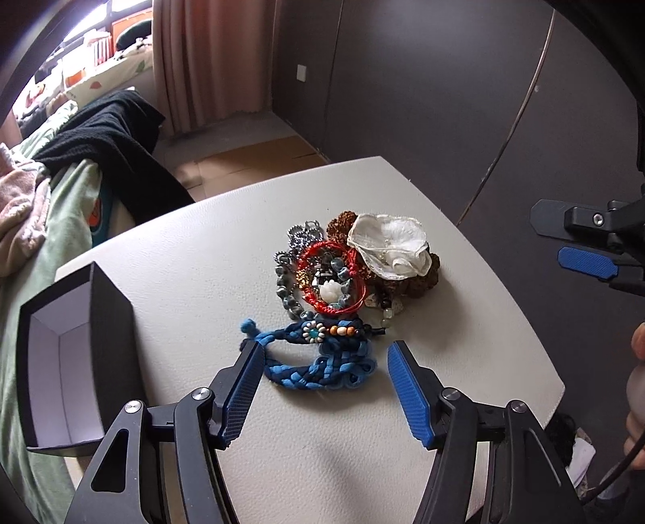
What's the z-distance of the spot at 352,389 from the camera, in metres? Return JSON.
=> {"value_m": 0.148}
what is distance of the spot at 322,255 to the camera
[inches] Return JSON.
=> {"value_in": 6.9}
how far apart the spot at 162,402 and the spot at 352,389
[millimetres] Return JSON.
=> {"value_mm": 129}
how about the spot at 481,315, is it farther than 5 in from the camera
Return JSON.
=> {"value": true}
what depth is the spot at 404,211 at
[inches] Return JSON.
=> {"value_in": 9.4}
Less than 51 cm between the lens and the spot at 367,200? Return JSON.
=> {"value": true}
